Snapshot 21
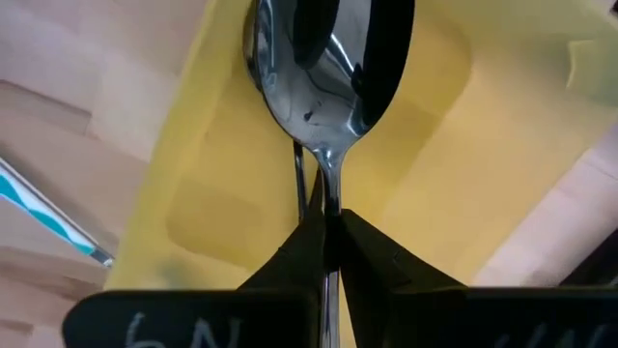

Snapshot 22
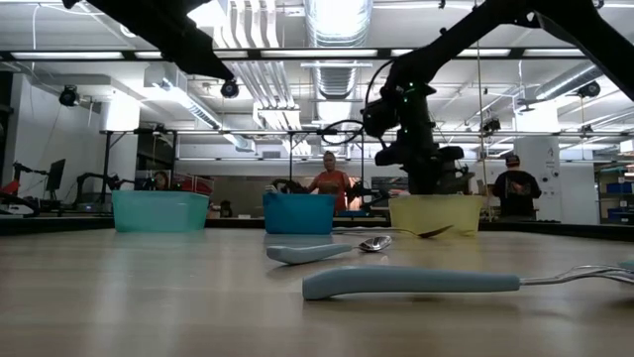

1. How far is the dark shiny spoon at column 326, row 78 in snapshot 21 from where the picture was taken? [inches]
3.6 in.
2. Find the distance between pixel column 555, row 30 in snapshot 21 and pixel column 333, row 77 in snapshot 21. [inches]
5.6 in.
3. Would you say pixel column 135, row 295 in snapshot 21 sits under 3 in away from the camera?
Yes.
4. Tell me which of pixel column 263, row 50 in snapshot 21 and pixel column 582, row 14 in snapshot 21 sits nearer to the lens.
Pixel column 263, row 50 in snapshot 21.
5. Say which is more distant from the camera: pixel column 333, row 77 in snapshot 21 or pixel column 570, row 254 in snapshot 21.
Pixel column 570, row 254 in snapshot 21.
